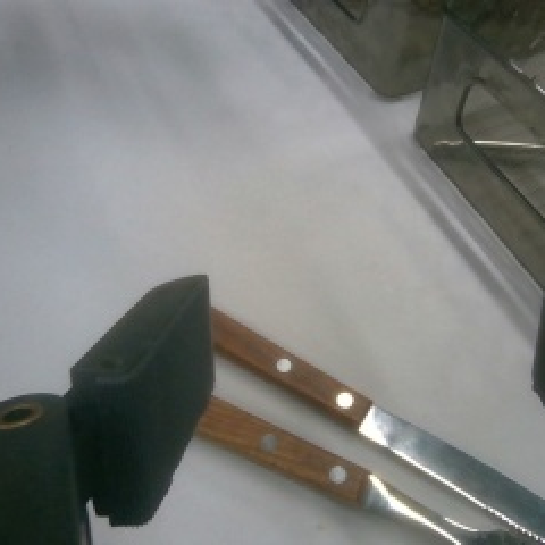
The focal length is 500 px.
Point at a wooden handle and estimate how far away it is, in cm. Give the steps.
Pixel: (230, 425)
Edge pixels: (276, 469), (292, 437)
Size in pixels = sqrt((292 - 276)^2 + (469 - 437)^2) = 36 px
Actual size: about 1.2 cm
Distance = focal length * actual size / size in pixels = 500 * 1.2 / 36 = 16.7 cm
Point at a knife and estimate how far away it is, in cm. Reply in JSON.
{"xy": [527, 516], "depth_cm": 17.8}
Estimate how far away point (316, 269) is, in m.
0.233
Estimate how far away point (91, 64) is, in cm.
30.2
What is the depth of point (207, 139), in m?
0.274
